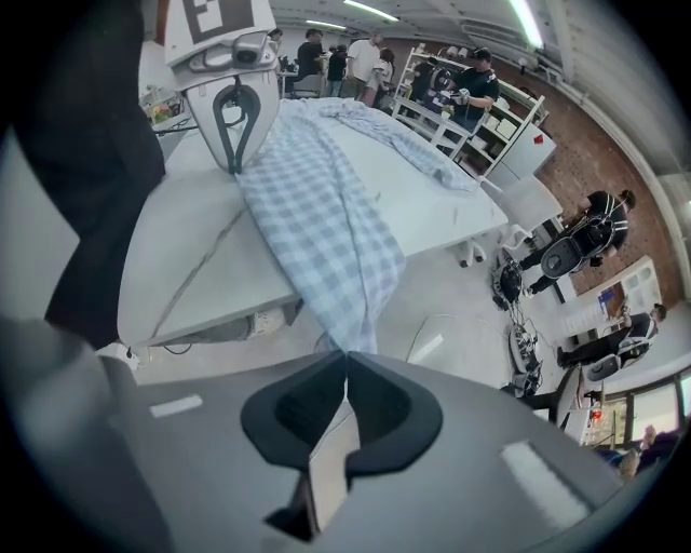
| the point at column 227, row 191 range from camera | 6.3 inches |
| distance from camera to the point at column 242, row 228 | 5.6 inches |
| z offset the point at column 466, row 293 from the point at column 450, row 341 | 8.6 inches |
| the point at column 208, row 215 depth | 5.5 inches |
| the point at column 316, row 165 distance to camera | 8.2 inches |
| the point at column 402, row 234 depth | 7.1 inches |
